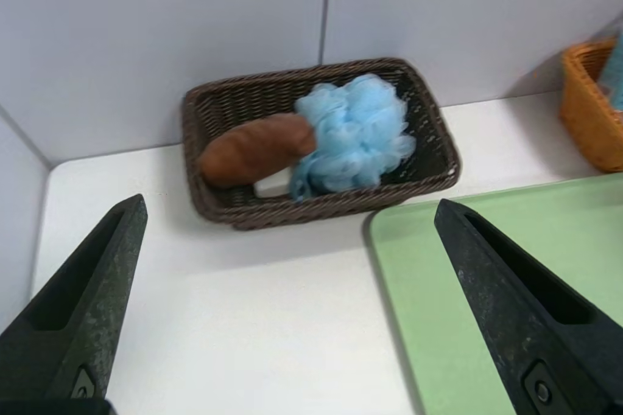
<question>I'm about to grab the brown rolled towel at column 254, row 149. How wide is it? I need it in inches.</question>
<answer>The true width of the brown rolled towel at column 254, row 149 is 2.6 in.</answer>
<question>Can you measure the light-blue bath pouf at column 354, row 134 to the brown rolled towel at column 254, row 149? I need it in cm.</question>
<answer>The direct distance between the light-blue bath pouf at column 354, row 134 and the brown rolled towel at column 254, row 149 works out to 11.4 cm.</answer>
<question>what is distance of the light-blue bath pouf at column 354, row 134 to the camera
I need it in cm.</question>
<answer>The distance between the lens and the light-blue bath pouf at column 354, row 134 is 44.2 cm.</answer>
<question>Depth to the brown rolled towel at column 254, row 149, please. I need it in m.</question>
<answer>The camera sees the brown rolled towel at column 254, row 149 at a depth of 0.432 m.</answer>
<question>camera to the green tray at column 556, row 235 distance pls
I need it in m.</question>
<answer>Measured from the camera, the green tray at column 556, row 235 is 0.480 m away.</answer>
